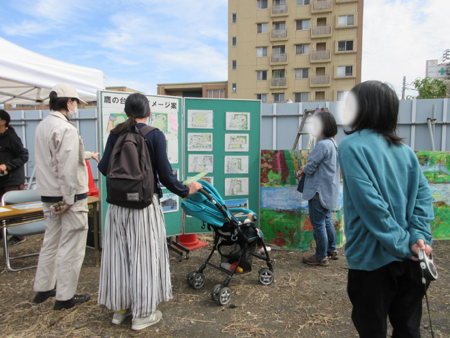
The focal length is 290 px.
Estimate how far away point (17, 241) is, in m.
5.023
